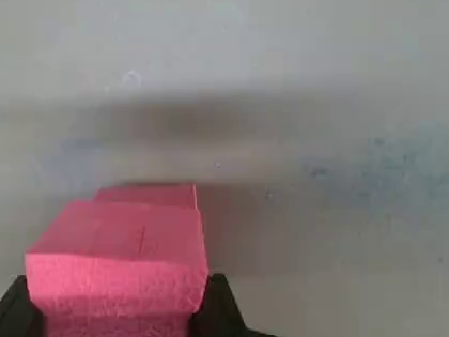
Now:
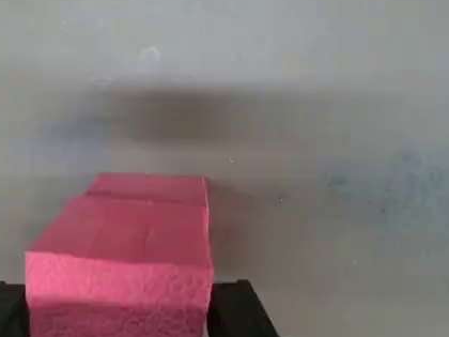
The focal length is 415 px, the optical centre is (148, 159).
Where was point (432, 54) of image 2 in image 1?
[390, 47]
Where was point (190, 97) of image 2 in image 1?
[176, 108]
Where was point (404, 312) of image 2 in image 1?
[395, 287]
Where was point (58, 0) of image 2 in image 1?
[50, 33]
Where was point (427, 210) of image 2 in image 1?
[404, 189]
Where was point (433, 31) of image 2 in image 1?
[389, 27]
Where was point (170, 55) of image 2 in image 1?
[154, 71]
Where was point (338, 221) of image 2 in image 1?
[323, 208]
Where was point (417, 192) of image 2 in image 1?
[393, 174]
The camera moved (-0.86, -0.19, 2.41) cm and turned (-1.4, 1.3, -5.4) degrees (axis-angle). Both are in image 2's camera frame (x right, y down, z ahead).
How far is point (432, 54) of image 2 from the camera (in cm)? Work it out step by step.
Same point in image 1: (390, 47)
Lens distortion: small
With the camera's turn undone = (390, 47) rotated by (1.4, -1.3, 5.4) degrees = (389, 60)
Shift in x = 389 − 432 = -43 px
Pixels from centre = 389 − 148 = 241 px
Depth = (focal length × move right − pixels from centre × move ahead) ÷ shift = (415 × (-0.86) − 241 × 2.41) ÷ (-43) = (-356.9 − 580.81) ÷ (-43) = -937.71 ÷ (-43) = 21.8 cm
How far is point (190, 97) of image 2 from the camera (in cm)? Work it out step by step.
Same point in image 1: (176, 108)
Lens distortion: small
With the camera's turn undone = (176, 108) rotated by (1.4, -1.3, 5.4) degrees = (172, 100)
Shift in x = 172 − 190 = -18 px
Pixels from centre = 172 − 148 = 24 px
Depth = (focal length × move right − pixels from centre × move ahead) ÷ shift = (415 × (-0.86) − 24 × 2.41) ÷ (-18) = (-356.9 − 57.84) ÷ (-18) = -414.74 ÷ (-18) = 23.0 cm
